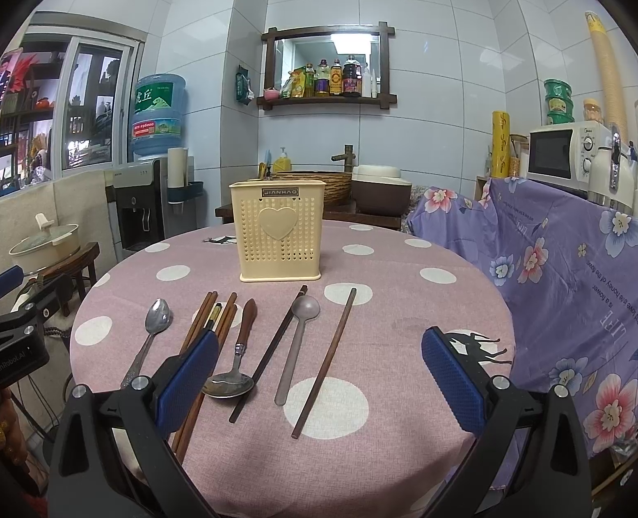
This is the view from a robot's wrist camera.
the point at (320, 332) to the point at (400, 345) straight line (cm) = 9.2
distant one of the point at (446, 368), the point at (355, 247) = point at (355, 247)
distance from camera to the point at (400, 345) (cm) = 25.5
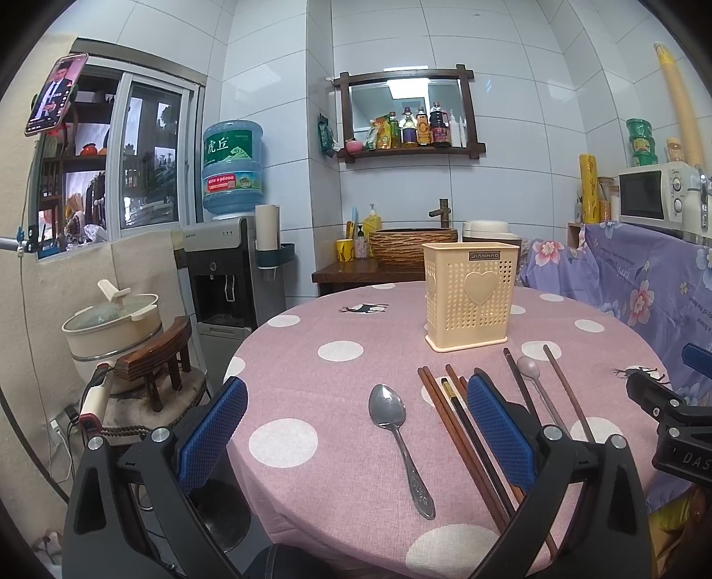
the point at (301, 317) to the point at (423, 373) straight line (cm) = 31.7
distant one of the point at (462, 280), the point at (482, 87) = point at (482, 87)
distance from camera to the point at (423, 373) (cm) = 32.8
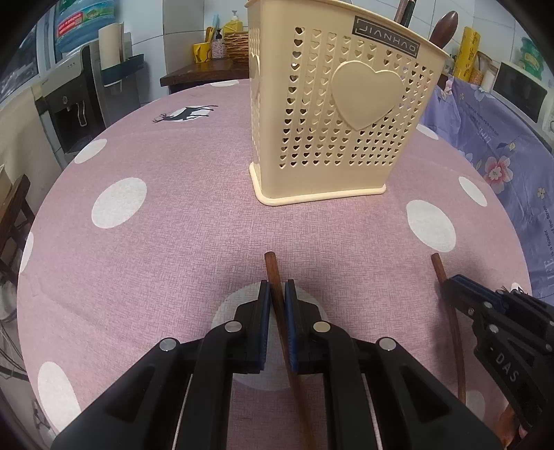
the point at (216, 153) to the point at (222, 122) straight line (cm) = 8.3
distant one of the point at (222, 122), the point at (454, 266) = point at (222, 122)
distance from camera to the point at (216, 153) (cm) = 21.3
